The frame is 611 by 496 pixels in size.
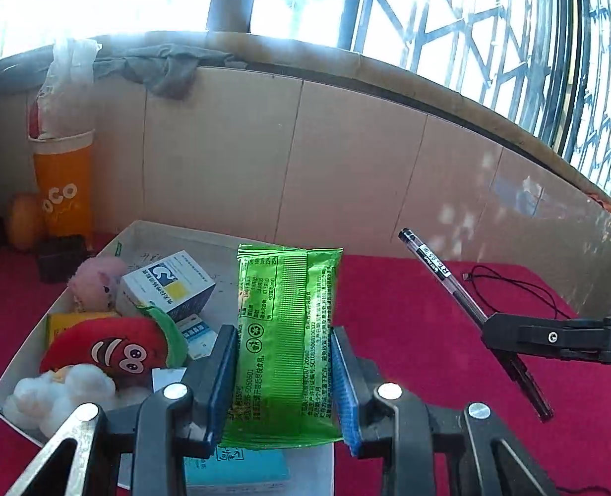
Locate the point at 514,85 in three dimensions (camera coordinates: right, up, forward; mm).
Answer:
(627, 476, 649)

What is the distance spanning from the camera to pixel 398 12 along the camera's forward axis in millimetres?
526

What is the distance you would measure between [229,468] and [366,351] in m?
0.201

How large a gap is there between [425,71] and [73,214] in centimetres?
73.7

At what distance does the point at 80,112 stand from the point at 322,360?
1.094 feet

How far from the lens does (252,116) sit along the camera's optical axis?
36.3 cm

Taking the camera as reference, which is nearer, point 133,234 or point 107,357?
point 107,357

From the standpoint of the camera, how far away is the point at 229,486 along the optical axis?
0.485ft

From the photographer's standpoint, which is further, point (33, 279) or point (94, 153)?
point (94, 153)

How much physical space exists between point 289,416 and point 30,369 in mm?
231

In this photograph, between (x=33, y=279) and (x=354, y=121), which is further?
(x=354, y=121)

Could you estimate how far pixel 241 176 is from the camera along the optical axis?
1.314 ft

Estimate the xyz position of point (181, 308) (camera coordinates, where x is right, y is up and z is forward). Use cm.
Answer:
(-11.0, -5.4, 25.2)

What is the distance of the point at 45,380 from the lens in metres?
0.117

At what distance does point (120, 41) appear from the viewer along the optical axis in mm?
282

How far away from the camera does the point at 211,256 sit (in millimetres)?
385

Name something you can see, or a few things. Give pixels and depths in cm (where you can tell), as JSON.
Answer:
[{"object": "orange cup", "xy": [65, 185], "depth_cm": 26.5}, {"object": "black cable", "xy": [514, 287]}, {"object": "white tray", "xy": [326, 477]}, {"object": "red cloth", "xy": [410, 294], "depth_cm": 43.5}]

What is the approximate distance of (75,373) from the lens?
0.124m
